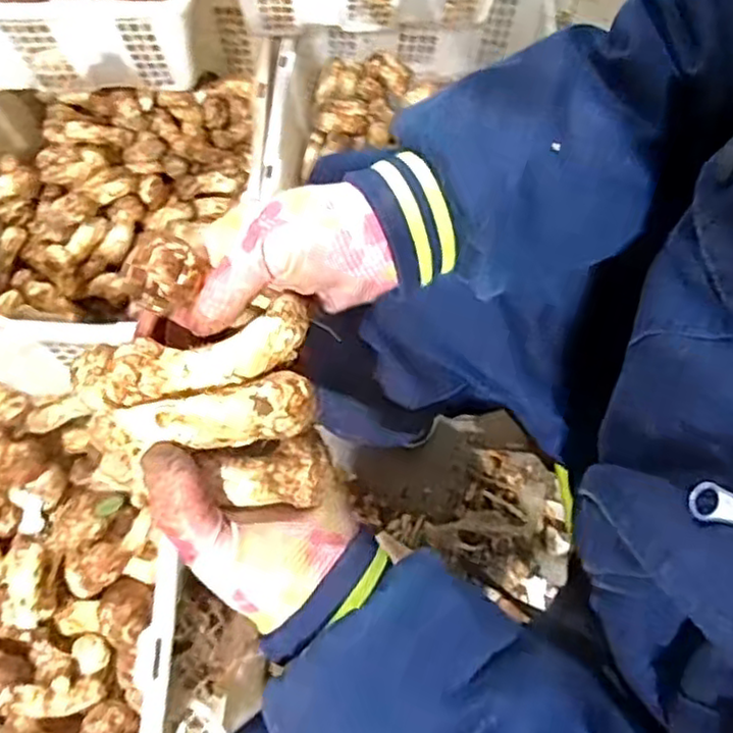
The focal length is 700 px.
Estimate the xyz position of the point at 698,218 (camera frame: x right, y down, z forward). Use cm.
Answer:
(11.6, -5.2, 23.4)

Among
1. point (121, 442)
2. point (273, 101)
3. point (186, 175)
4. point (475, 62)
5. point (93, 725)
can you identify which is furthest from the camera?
point (475, 62)

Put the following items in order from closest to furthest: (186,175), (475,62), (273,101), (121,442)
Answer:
1. (121,442)
2. (273,101)
3. (186,175)
4. (475,62)

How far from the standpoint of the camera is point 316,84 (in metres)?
0.980

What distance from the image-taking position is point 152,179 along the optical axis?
83.9 centimetres

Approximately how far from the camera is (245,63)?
0.936 m

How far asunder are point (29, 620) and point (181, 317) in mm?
390

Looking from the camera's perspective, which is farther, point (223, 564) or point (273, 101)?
point (273, 101)

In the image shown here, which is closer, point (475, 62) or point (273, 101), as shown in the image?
point (273, 101)

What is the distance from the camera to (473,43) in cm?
93.7

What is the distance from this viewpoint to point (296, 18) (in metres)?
0.782

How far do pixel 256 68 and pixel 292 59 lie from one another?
151mm

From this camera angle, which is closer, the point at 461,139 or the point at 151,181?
the point at 461,139

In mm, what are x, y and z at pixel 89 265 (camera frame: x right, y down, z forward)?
(-322, -121, 809)

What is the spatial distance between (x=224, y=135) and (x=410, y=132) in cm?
66.7

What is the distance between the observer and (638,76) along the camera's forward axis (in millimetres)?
299

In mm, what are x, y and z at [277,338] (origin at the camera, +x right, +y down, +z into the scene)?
(-39, -14, 314)

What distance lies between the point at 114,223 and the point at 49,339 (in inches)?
11.04

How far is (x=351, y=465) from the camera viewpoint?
0.842 meters

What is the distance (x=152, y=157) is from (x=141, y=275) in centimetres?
62.4

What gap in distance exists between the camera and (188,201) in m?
0.865

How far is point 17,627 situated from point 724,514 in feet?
1.880

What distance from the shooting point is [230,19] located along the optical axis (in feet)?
2.844
